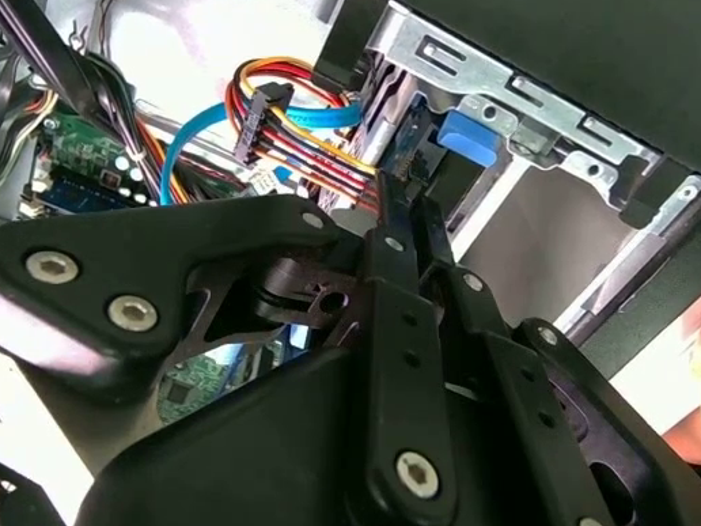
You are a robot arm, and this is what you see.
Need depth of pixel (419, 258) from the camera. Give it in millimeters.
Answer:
134
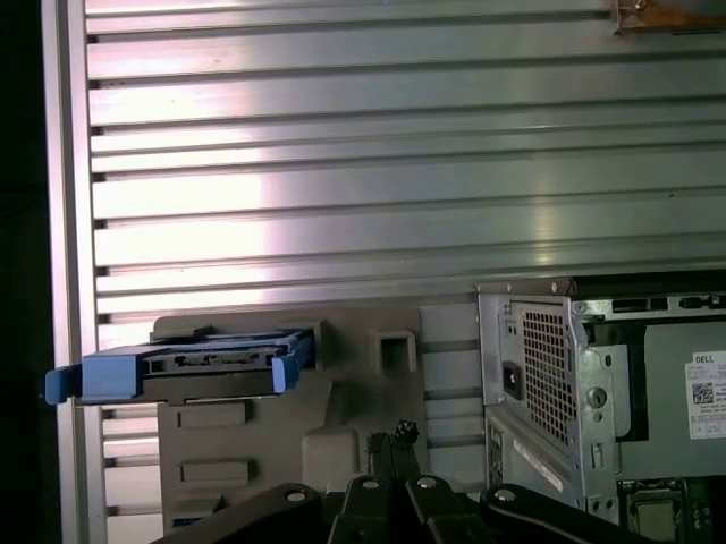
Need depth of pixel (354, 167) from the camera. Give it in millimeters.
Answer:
377
